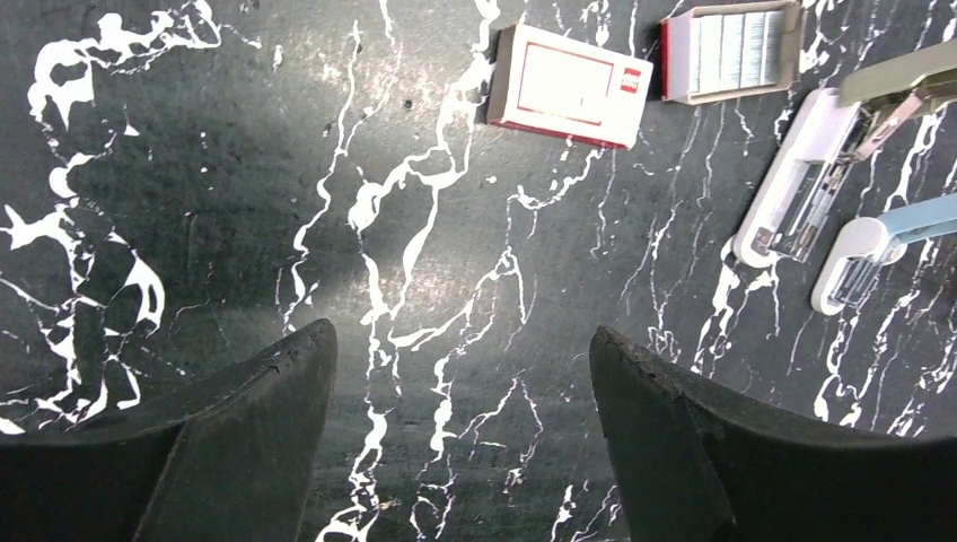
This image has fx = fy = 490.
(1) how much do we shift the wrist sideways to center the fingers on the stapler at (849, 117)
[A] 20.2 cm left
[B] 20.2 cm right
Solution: [B] 20.2 cm right
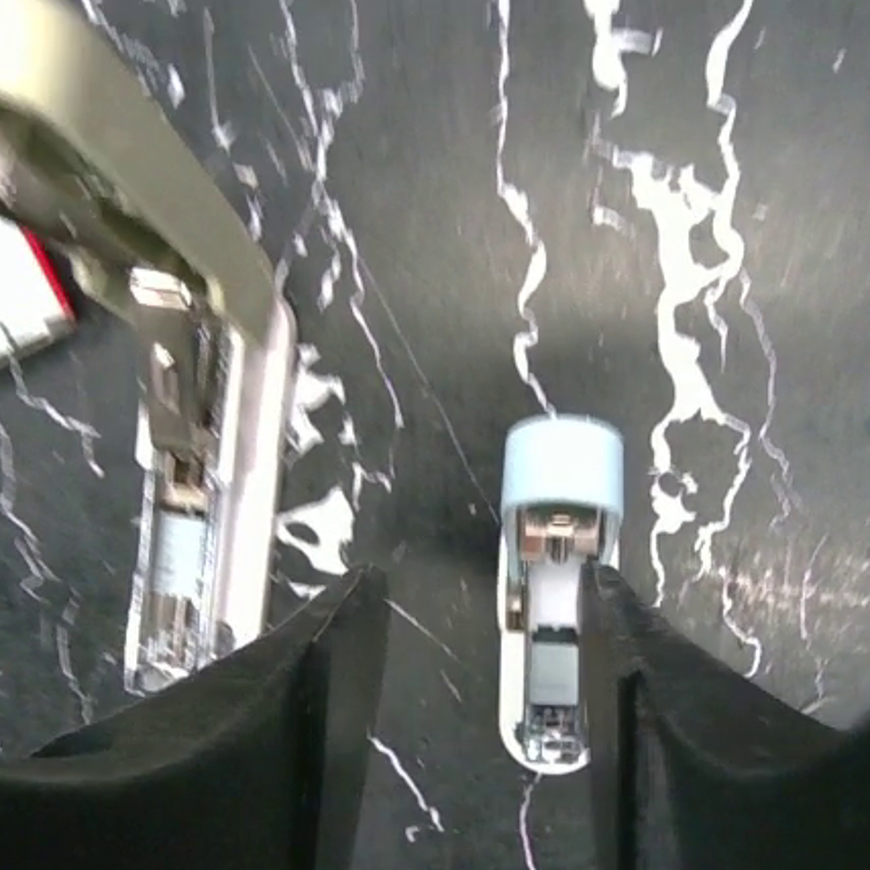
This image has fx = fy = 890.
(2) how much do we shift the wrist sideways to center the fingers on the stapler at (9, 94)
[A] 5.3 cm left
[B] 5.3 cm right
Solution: [A] 5.3 cm left
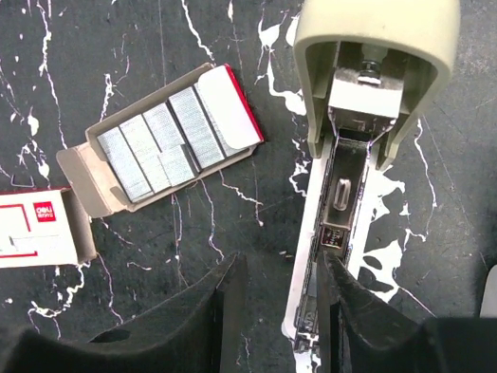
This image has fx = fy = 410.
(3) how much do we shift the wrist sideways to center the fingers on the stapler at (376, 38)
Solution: 1.9 cm right
